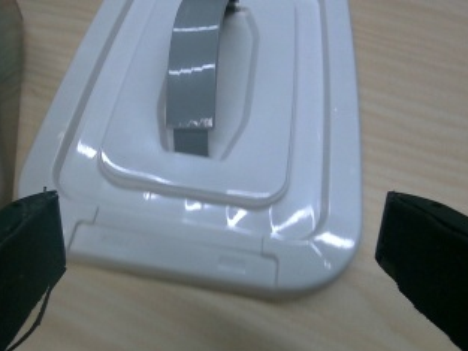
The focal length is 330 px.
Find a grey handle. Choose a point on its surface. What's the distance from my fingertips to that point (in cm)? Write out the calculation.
Where the fingertips would meet: at (216, 198), depth ≈ 11.2 cm
Grey handle: at (195, 45), depth ≈ 15.5 cm
Forward = object depth - fingertip depth = 15.5 - 11.2 = 4.3 cm
Right of the fingertips ≈ -0.7 cm
Down from the fingertips ≈ -7.0 cm
Straight-line distance = sqrt(forward^2 + right^2 + down^2) = sqrt(4.3^2 + (-0.7)^2 + (-7.0)^2) = 8.2 cm
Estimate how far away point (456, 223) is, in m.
0.065
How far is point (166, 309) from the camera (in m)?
0.143
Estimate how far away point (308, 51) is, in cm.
20.8
